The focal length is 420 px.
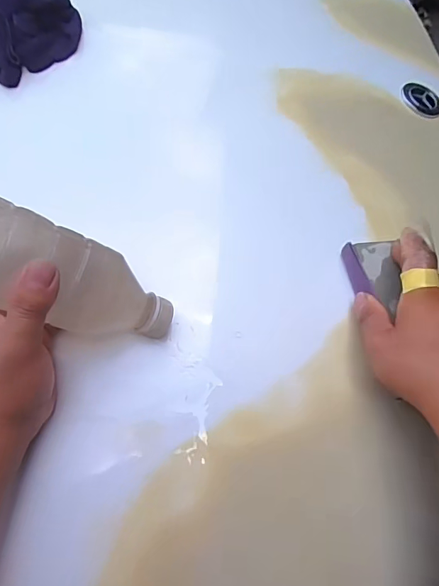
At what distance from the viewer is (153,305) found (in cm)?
32.4

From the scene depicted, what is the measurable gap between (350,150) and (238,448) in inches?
13.29

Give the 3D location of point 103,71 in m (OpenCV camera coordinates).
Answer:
(-0.140, -0.266, 0.496)

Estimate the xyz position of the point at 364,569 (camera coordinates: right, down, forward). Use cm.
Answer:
(10.5, 19.9, 30.4)

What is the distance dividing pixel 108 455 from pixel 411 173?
16.60 inches

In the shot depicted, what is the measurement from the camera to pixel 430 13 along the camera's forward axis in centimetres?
217.9

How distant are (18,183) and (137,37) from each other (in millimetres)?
237

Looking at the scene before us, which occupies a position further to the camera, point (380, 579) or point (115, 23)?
point (115, 23)

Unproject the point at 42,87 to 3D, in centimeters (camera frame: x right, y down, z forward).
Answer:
(-19.8, -22.9, 45.8)

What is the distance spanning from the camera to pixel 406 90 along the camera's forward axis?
51.9 centimetres

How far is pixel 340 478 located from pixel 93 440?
189 mm

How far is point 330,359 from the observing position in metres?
0.350

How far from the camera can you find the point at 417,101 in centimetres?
52.0

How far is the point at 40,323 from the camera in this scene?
256 mm

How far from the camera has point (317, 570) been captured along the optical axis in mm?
294

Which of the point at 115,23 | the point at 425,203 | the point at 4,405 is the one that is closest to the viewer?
the point at 4,405

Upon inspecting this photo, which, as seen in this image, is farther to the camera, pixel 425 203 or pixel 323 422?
pixel 425 203

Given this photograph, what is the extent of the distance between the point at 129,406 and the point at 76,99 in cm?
37.2

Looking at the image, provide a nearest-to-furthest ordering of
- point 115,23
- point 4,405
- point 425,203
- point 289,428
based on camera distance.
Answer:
point 4,405 < point 289,428 < point 425,203 < point 115,23

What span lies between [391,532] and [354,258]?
8.67 inches

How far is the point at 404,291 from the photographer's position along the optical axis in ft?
1.064

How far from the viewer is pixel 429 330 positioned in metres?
0.301
